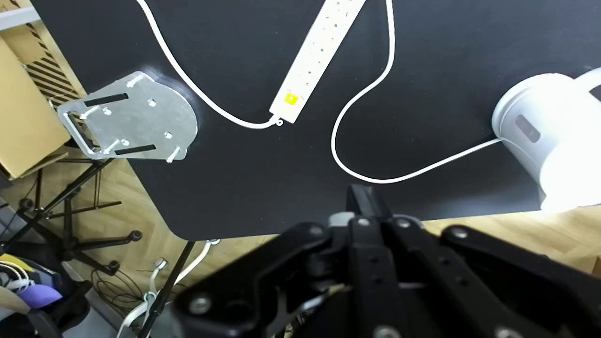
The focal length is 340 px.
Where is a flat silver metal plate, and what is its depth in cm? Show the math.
Position in the image: (136, 120)
Opposite edges: (112, 83), (147, 159)
Span in pixels = √((147 − 112)² + (159 − 83)²) = 84 px
Actual span ≈ 16.7 cm
Depth = focal length × actual span / span in pixels = 340 × 16.7 / 84 = 67.6 cm
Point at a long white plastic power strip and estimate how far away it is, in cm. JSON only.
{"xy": [317, 57], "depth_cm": 56.2}
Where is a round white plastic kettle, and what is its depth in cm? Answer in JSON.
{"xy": [557, 127], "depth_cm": 45.8}
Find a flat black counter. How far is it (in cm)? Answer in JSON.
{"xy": [244, 188], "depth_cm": 77.5}
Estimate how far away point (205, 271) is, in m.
2.289
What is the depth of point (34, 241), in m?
2.065
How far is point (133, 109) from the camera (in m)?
0.672
